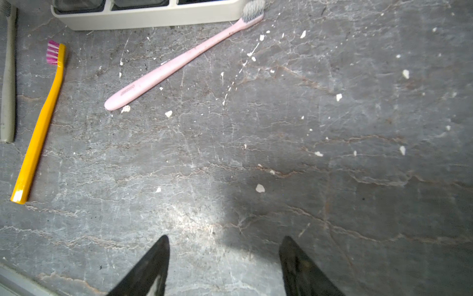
Is the toothbrush at pixel x=252, y=15 leftward or rightward of the gripper?
1. right
2. left
1.
Am I supposed to move up or down in my camera frame to point at the toothbrush at pixel x=252, y=15?
1. up
2. down
1.
Measured only along the gripper's pointing direction, how far away from the fingertips is the toothbrush at pixel x=252, y=15?
1. 23 cm
2. 12 cm
3. 6 cm
4. 44 cm
2.
